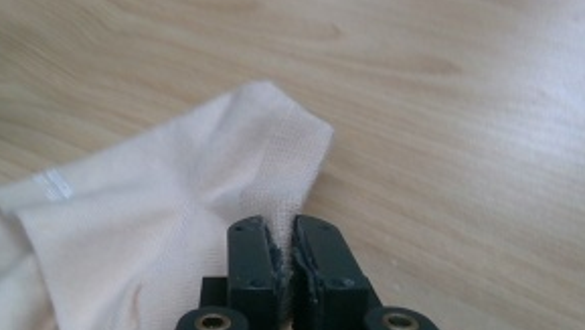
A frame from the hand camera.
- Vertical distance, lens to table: 118 mm
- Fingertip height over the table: 18 mm
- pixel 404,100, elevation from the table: 0 mm
